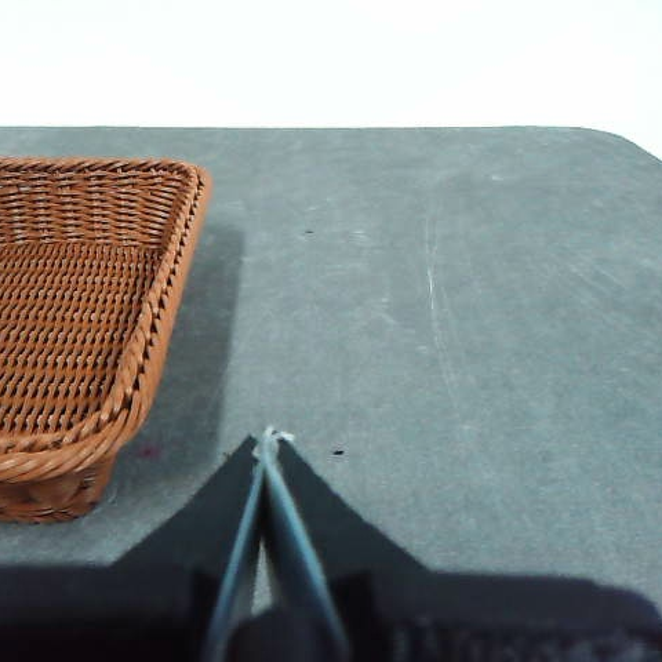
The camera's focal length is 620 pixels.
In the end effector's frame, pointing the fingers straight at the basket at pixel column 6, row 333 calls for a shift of 0.147 m left and 0.055 m down.
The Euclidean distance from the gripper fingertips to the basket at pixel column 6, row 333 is 0.261 m.
